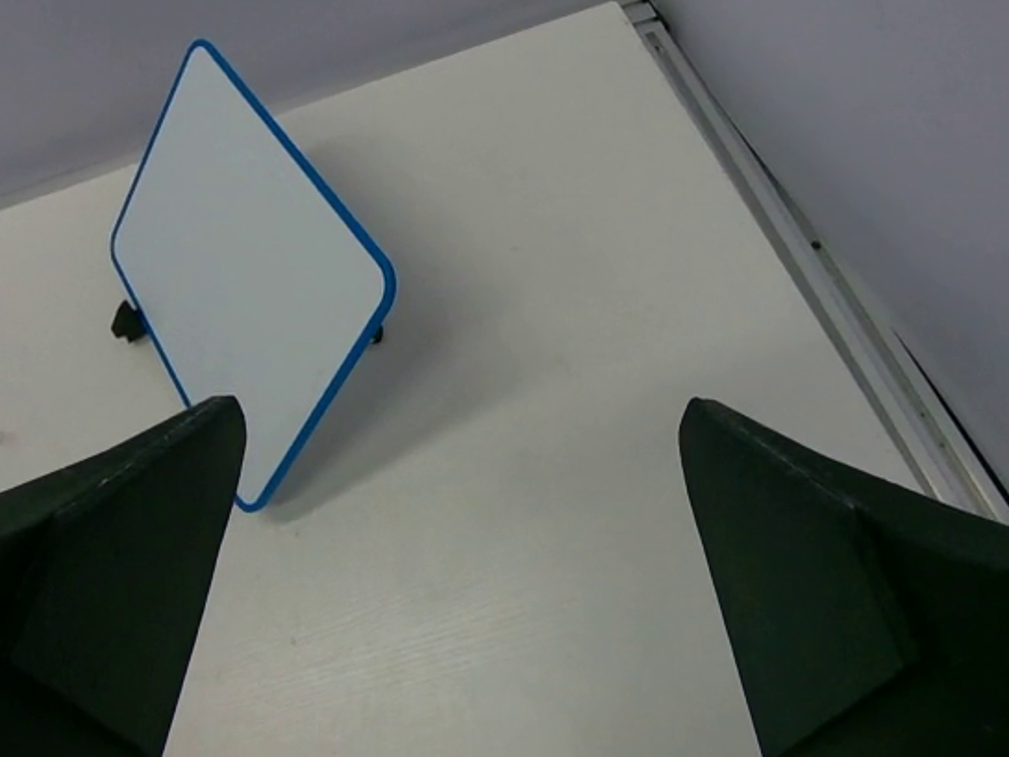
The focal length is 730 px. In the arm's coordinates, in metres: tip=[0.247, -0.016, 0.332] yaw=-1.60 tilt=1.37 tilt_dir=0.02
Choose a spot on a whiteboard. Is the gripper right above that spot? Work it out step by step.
Whiteboard: pixel (256, 280)
Spot straight below the gripper: (571, 602)
Offset right in the picture ~ -0.187 m
Offset up in the picture ~ 0.191 m
Picture right, in the arm's axes = (cos(yaw), sin(yaw)) = (cos(-1.60), sin(-1.60)) = (-0.029, -1.000)
Picture up, in the arm's axes = (-sin(yaw), cos(yaw)) = (1.000, -0.029)
Move = offset right * picture right + offset up * picture up = -0.187 * (-0.029, -1.000) + 0.191 * (1.000, -0.029) = (0.196, 0.181) m
New position = tip + move = (0.247, -0.016) + (0.196, 0.181) = (0.443, 0.165) m
Distance to move = sqrt(0.196**2 + 0.181**2) = 0.267 m
Lined up (within 0.02 m)? 0.267 >= 0.02, so no
